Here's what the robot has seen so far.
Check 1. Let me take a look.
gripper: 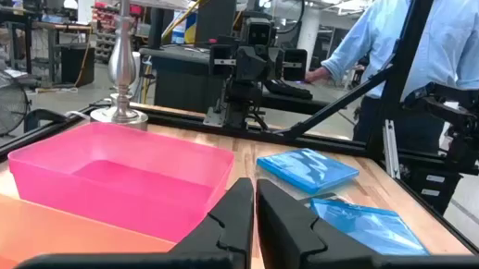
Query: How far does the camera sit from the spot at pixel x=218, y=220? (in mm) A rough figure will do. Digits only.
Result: 72
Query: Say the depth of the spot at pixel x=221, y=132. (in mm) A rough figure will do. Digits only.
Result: 651
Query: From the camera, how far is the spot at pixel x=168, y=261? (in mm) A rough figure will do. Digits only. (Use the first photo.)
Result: 35
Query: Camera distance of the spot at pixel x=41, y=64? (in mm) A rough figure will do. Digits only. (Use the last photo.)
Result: 3450
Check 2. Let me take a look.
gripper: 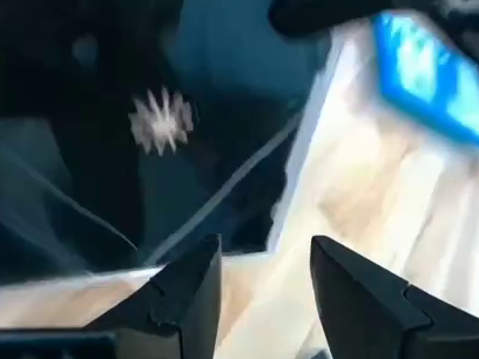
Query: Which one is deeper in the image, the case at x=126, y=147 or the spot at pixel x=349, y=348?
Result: case at x=126, y=147
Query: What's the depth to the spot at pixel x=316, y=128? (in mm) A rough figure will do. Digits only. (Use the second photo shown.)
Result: 336
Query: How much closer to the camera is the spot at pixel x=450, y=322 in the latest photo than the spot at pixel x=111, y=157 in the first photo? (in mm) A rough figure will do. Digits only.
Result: 403
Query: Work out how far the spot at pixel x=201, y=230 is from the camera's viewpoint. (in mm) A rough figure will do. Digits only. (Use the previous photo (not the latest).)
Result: 67
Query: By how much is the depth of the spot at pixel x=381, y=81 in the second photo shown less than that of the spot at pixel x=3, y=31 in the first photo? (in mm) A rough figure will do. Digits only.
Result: 2825
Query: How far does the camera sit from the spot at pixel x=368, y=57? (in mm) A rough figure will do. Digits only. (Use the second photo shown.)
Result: 433
